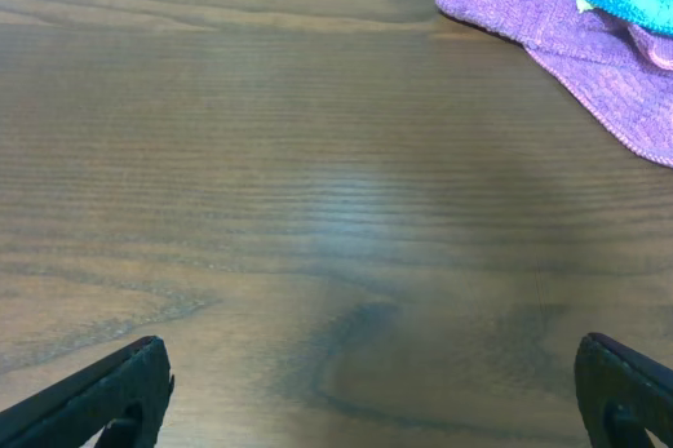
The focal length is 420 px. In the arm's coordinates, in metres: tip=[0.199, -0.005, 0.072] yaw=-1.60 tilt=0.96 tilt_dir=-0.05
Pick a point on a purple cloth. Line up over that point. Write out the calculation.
Purple cloth: pixel (655, 88)
Spot straight below the gripper: (357, 407)
Error right in the picture ≈ 0.177 m
Error up in the picture ≈ 0.178 m
Picture right, in the arm's axes = (cos(yaw), sin(yaw)) = (cos(-1.60), sin(-1.60)) = (-0.029, -1.000)
Picture up, in the arm's axes = (-sin(yaw), cos(yaw)) = (1.000, -0.029)
Move = error right · picture right + error up · picture up = 0.177 · (-0.029, -1.000) + 0.178 · (1.000, -0.029) = (0.173, -0.182) m
New position = tip + move = (0.199, -0.005) + (0.173, -0.182) = (0.372, -0.187) m
Distance to move = √(0.173² + (-0.182)²) = 0.251 m
Lined up already (within 0.02 m)? 0.251 ≥ 0.02, so no
